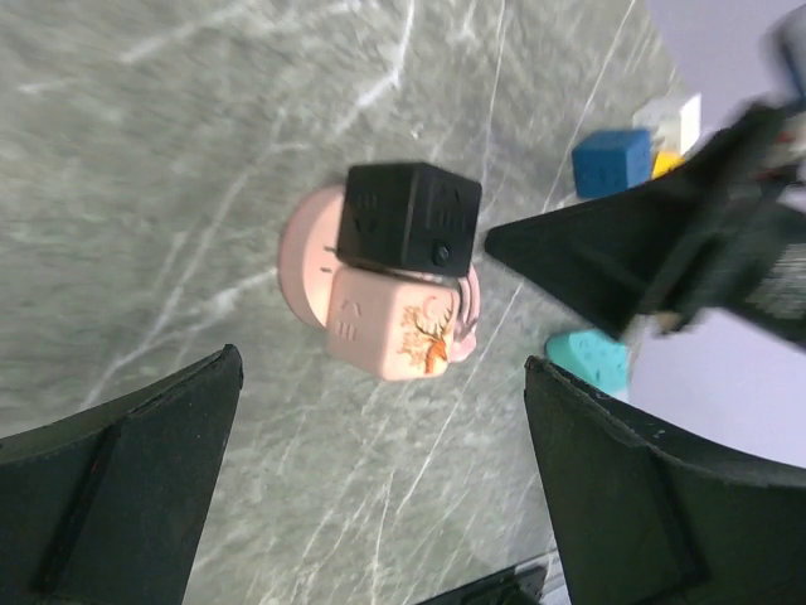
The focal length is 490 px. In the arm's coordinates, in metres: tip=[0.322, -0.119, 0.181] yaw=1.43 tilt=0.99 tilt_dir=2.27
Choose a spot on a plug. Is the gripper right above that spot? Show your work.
Plug: pixel (409, 221)
Where the gripper would land: (170, 289)
Gap right in the picture: about 0.092 m
Gap up in the picture: about 0.037 m
Picture right, in the arm's axes = (cos(yaw), sin(yaw)) = (cos(1.43), sin(1.43)) = (0.140, 0.990)
Picture up, in the arm's axes = (-sin(yaw), cos(yaw)) = (-0.990, 0.140)
Move = gap right * picture right + gap up * picture up = 0.092 * (0.140, 0.990) + 0.037 * (-0.990, 0.140) = (-0.024, 0.096) m
Target = tip + move = (0.322, -0.119) + (-0.024, 0.096) = (0.298, -0.023) m
Length of the move = sqrt((-0.024)^2 + 0.096^2) = 0.099 m
Lined up (within 0.02 m)? 0.099 >= 0.02, so no
